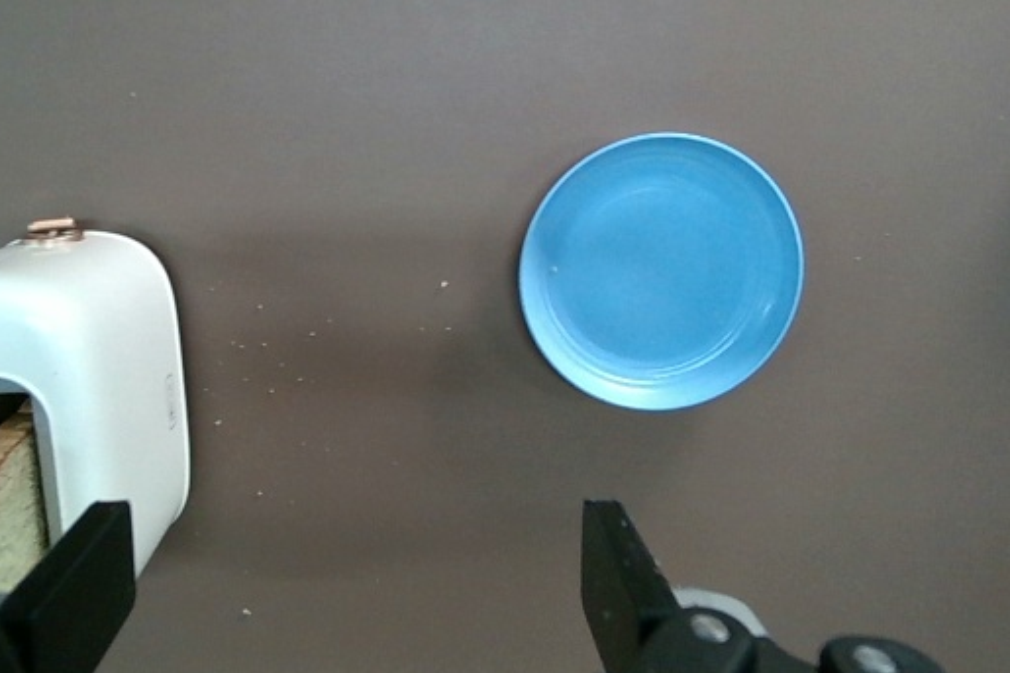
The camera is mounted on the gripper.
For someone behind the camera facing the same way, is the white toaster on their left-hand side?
Yes
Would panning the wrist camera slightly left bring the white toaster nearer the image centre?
Yes
